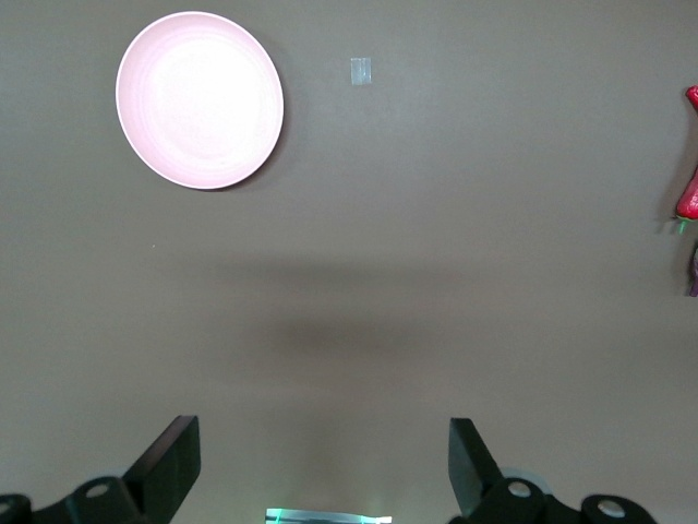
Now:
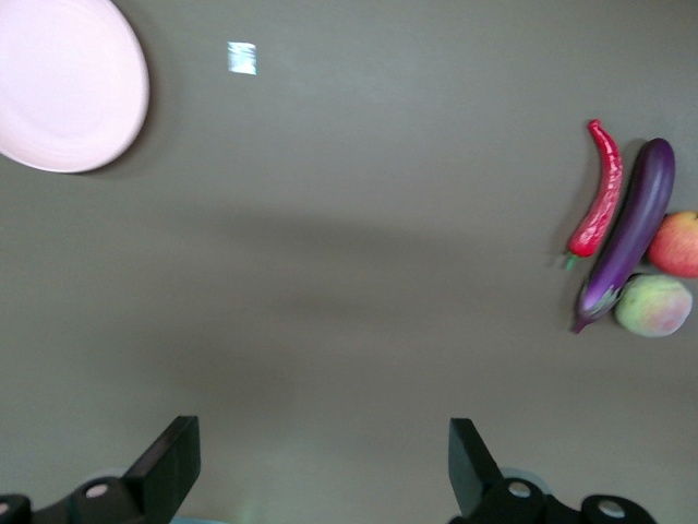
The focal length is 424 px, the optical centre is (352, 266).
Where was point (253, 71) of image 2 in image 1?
[371, 82]
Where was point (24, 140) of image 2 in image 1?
[177, 165]
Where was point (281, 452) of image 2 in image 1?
[409, 440]
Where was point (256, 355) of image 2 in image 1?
[383, 345]
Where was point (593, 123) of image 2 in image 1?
[692, 90]
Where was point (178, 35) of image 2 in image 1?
[305, 58]
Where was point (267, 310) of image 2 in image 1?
[392, 301]
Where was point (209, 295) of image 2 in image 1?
[338, 291]
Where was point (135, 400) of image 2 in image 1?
[271, 398]
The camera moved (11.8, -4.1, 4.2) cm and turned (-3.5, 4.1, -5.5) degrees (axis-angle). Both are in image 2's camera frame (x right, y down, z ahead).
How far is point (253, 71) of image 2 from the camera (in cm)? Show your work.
Match in image 1: (371, 82)
Lens distortion: small
Corrected for the turn = (371, 82) rotated by (3.5, -4.1, 5.5) degrees = (360, 52)
Parallax in x = 360 - 253 = 107 px
Pixels from centre = 360 - 352 = 8 px
Depth = (focal length * move right - pixels from centre * move ahead) / parallax = (424 * 11.8 - 8 * 4.2) / 107 = (5003.2 - 33.6) / 107 = 4969.6 / 107 = 46.4 cm
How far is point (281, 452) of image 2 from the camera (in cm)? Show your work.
Match in image 1: (409, 440)
Lens distortion: small
Corrected for the turn = (409, 440) rotated by (3.5, -4.1, 5.5) degrees = (362, 413)
Parallax in x = 362 - 281 = 81 px
Pixels from centre = 362 - 352 = 10 px
Depth = (focal length * move right - pixels from centre * move ahead) / parallax = (424 * 11.8 - 10 * 4.2) / 81 = (5003.2 - 42) / 81 = 4961.2 / 81 = 61.2 cm
